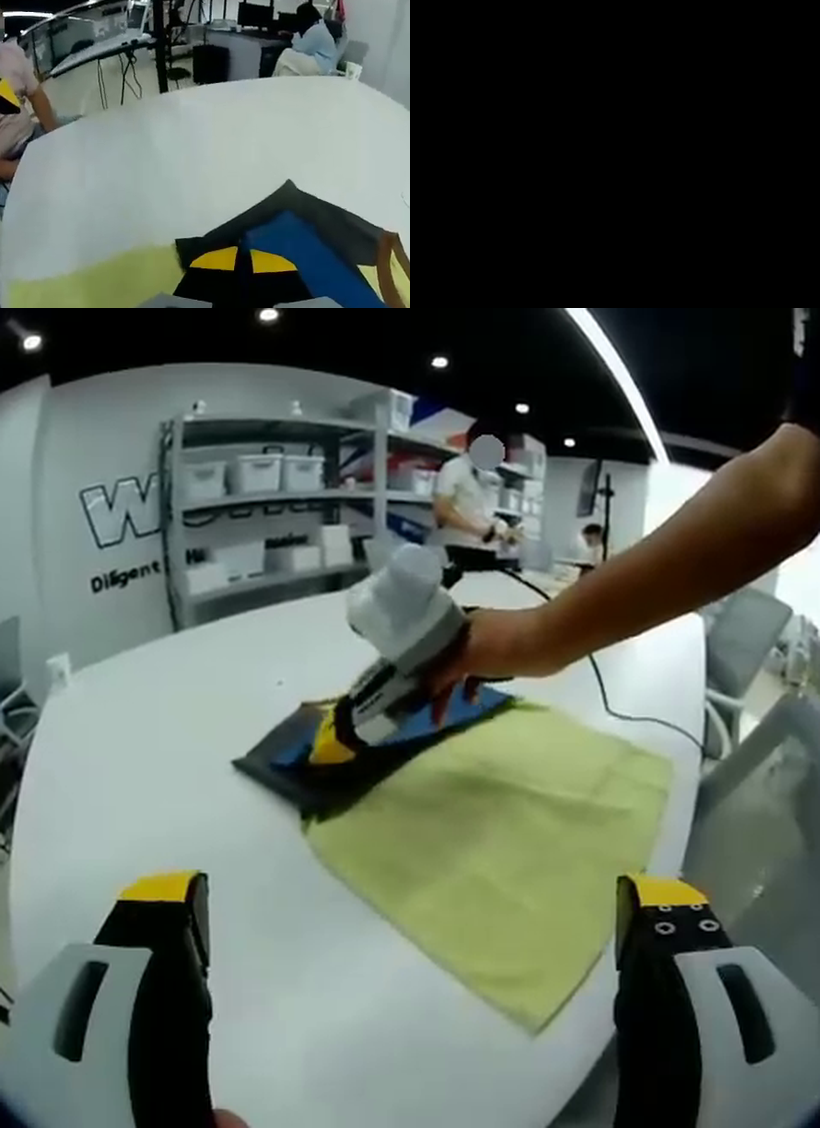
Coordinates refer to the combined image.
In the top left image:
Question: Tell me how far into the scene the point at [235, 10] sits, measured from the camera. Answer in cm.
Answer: The camera is 412.5 cm from the point at [235, 10].

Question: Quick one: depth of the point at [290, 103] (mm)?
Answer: 371 mm or so.

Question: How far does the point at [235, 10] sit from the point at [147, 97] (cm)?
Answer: Approximately 530.1 cm.

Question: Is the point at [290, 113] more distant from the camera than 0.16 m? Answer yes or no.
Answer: yes

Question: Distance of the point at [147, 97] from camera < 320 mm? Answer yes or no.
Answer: no

